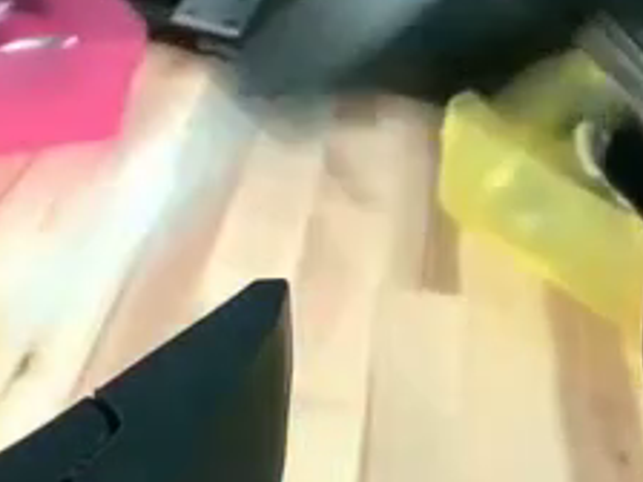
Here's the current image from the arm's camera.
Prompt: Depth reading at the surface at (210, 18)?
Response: The z-distance from the camera to the surface at (210, 18) is 26.1 inches.

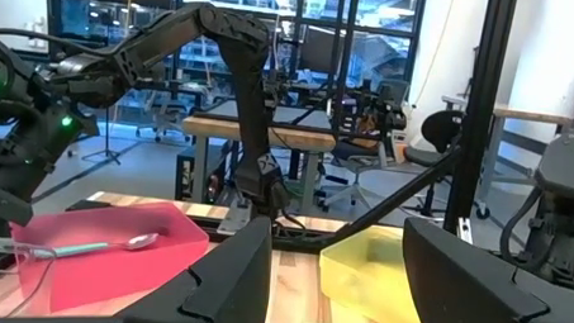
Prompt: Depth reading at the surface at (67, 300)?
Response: The z-distance from the camera to the surface at (67, 300) is 21.1 inches.

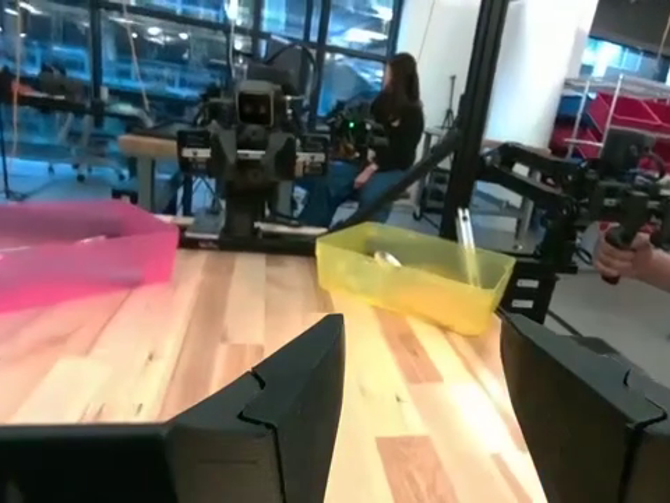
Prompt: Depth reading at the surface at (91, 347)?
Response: The z-distance from the camera to the surface at (91, 347) is 17.5 inches.

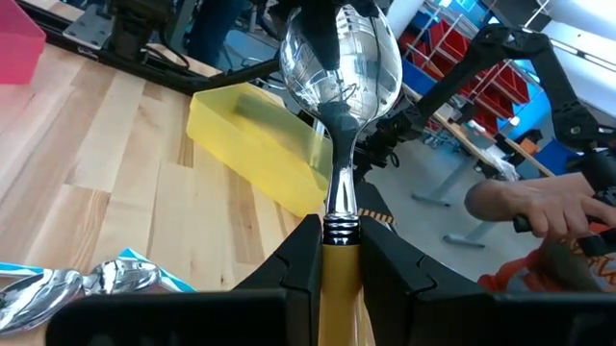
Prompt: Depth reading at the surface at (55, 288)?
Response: The z-distance from the camera to the surface at (55, 288) is 9.0 inches.

